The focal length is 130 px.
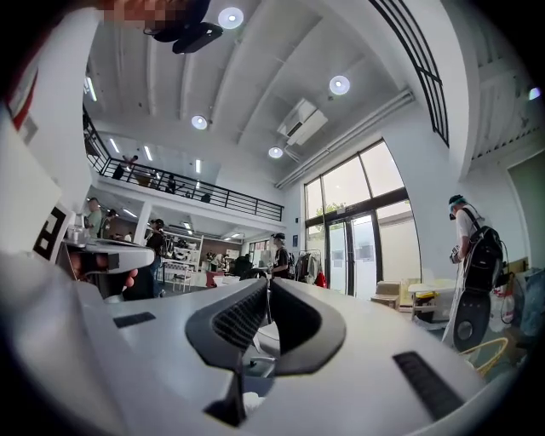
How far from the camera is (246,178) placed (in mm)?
5781

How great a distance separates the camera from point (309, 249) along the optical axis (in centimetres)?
456.3

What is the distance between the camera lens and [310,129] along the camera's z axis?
3.786 meters

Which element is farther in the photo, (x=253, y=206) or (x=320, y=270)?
(x=253, y=206)

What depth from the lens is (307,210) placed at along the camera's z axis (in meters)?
5.256

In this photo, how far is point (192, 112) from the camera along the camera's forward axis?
4.035 meters

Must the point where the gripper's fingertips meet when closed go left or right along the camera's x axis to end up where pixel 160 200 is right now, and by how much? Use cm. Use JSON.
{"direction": "left", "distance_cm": 389.9}

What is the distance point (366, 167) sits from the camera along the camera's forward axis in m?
3.341

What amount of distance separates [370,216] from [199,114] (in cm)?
737.2

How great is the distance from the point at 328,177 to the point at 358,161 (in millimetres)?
1306

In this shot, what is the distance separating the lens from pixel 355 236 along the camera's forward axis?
134.67 inches

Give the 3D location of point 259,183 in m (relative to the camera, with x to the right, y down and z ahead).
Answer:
(-0.658, -1.574, 6.022)

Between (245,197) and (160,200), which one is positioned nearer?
(160,200)

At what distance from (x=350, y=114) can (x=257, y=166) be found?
457.3cm

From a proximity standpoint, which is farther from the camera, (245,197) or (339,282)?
(245,197)

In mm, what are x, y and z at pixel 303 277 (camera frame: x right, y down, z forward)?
(1010, 2016, 3950)

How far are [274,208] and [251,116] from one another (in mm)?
4064

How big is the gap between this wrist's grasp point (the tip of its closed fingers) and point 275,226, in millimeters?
5582

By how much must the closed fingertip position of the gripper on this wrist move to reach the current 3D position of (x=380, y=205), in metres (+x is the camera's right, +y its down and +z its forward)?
(2.896, -0.340, 2.760)

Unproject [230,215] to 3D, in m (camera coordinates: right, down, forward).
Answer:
(-1.637, -0.048, 4.779)

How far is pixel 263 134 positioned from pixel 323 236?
483.8 cm

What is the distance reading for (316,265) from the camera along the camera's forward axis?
379.6 cm

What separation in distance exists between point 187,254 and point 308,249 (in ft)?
14.364

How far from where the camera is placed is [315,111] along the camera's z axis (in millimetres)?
3191

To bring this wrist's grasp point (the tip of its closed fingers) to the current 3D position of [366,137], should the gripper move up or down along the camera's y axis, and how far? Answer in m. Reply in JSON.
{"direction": "up", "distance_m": 2.483}
